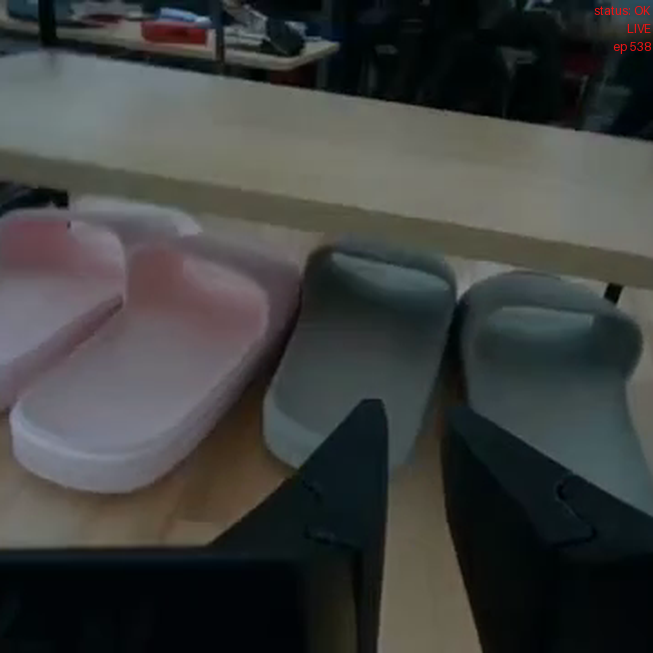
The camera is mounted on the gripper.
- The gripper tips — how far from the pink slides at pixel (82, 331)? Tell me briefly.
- 28.2cm in a straight line.
